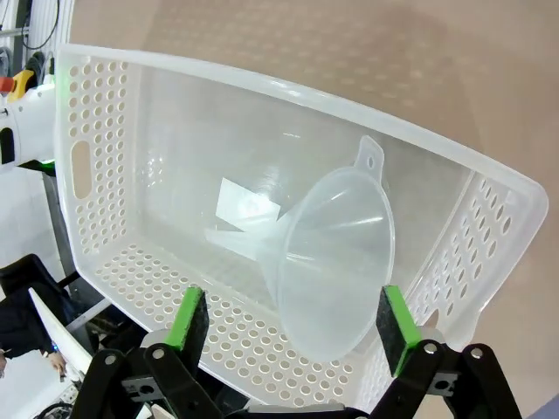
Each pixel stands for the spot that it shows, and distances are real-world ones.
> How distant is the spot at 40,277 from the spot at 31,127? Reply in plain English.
Going straight from the spot at 31,127 to the spot at 40,277 covers 1575 mm.
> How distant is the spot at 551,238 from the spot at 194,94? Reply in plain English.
Going straight from the spot at 194,94 to the spot at 551,238 covers 262 mm.
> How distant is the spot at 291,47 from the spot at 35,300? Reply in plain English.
Going straight from the spot at 35,300 to the spot at 291,47 covers 1602 mm.
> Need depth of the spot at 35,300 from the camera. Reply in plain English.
The spot at 35,300 has a depth from the camera of 1140 mm.
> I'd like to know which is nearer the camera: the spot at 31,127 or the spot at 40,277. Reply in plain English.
In the comparison between the spot at 31,127 and the spot at 40,277, the closer to the camera is the spot at 31,127.
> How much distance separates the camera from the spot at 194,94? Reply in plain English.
From the lens, the spot at 194,94 is about 218 mm away.
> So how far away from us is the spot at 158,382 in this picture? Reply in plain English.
The distance between the camera and the spot at 158,382 comes out to 80 mm.
